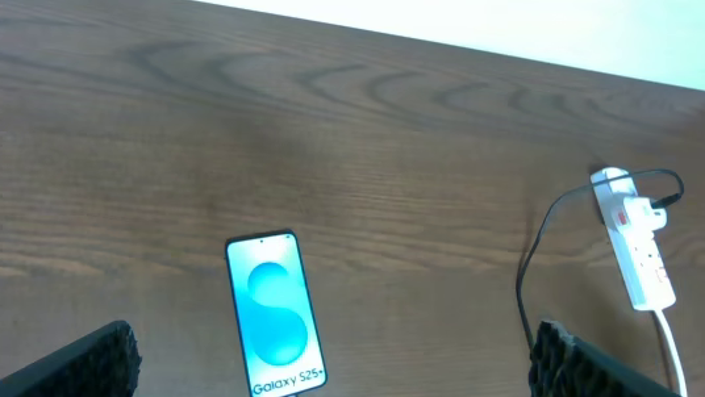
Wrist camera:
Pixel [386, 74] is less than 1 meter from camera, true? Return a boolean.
true
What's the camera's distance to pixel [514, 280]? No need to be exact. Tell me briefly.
Roughly 0.54 meters.
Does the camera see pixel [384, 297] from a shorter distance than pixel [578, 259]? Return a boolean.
true
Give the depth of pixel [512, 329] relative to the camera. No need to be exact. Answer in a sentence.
Pixel [512, 329] sits about 0.52 meters away.
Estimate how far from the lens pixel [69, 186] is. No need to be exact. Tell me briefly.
Close to 0.41 meters.
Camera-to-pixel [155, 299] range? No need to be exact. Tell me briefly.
Somewhere near 0.40 meters.
